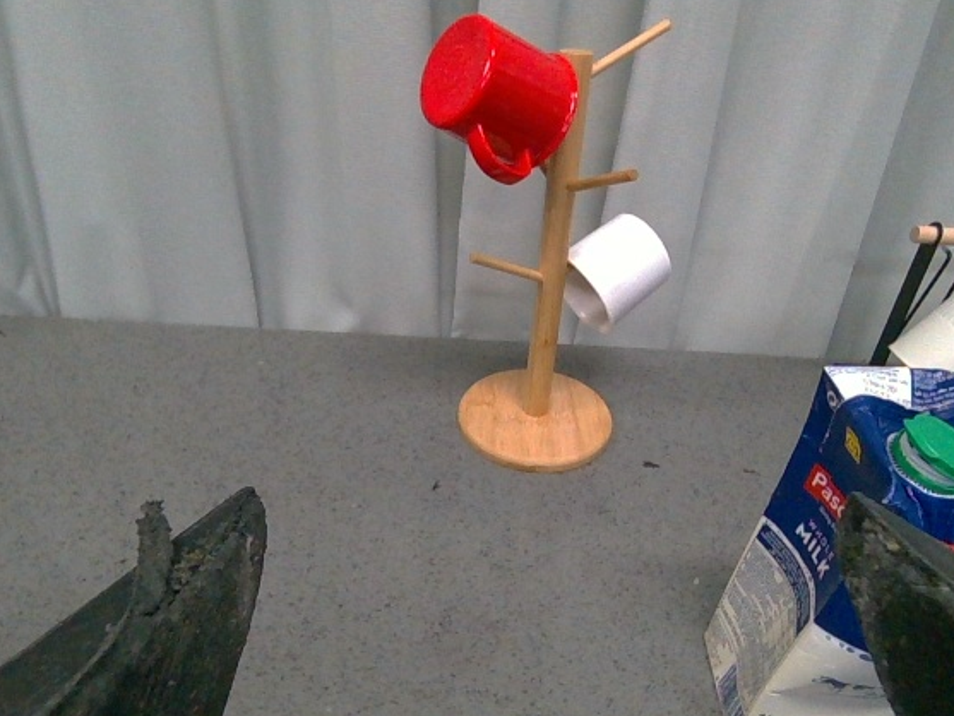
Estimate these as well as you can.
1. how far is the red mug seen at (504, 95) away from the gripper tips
~32.7 centimeters
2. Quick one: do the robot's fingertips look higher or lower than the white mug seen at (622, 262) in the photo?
Lower
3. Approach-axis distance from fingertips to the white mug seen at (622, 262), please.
~39.6 centimeters
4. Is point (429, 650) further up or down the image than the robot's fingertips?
Down
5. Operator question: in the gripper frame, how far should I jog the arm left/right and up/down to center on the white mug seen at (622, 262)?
Right: 9.3 centimeters; down: 10.2 centimeters
